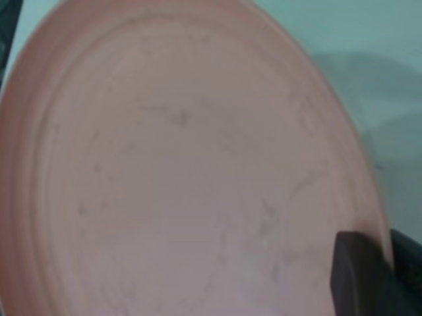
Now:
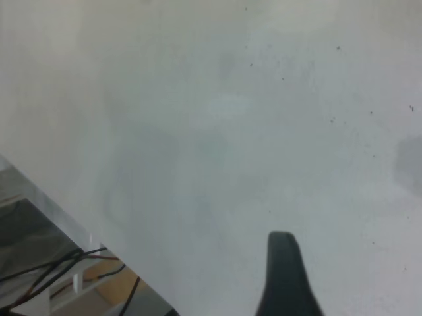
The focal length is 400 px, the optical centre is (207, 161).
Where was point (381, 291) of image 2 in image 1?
out of view
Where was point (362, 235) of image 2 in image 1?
out of view
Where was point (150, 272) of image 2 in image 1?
out of view
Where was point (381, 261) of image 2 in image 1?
out of view
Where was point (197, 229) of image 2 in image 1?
out of view
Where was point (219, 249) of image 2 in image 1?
out of view
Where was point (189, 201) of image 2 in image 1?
out of view
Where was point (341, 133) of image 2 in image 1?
out of view
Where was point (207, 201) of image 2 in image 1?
out of view
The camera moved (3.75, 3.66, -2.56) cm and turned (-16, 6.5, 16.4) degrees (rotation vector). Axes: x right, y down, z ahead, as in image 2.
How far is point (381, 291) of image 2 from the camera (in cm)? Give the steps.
In image 1: out of view, so can't triangulate
Depth ≈ 21.3 cm
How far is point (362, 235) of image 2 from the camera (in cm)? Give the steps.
In image 1: out of view, so can't triangulate
Depth ≈ 21.1 cm
